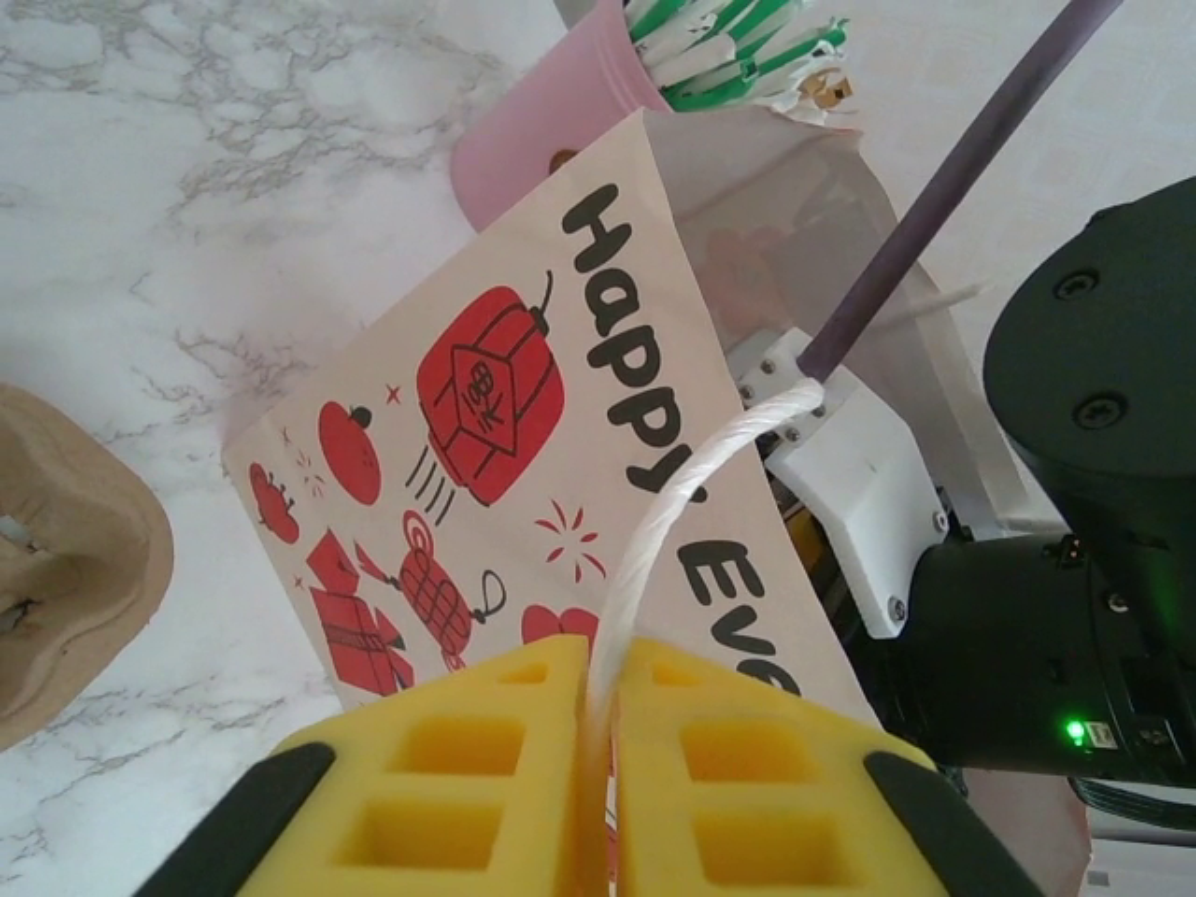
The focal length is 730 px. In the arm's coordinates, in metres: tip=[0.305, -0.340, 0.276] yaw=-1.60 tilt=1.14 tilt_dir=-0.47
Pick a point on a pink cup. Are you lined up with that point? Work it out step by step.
Pink cup: pixel (591, 83)
Spot straight below the gripper: (122, 740)
Offset right in the image ≈ 0.105 m
Offset up in the image ≈ 0.322 m
Image right, in the arm's axes = (cos(yaw), sin(yaw)) = (cos(-1.60), sin(-1.60)) = (-0.029, -1.000)
Image up, in the arm's axes = (-sin(yaw), cos(yaw)) = (1.000, -0.029)
Move = offset right · image right + offset up · image up = 0.105 · (-0.029, -1.000) + 0.322 · (1.000, -0.029) = (0.319, -0.114) m
Goal = tip + move = (0.305, -0.340) + (0.319, -0.114) = (0.624, -0.454) m
Distance to move = √(0.319² + (-0.114)²) = 0.339 m
Lined up (within 0.02 m)? 0.339 ≥ 0.02, so no
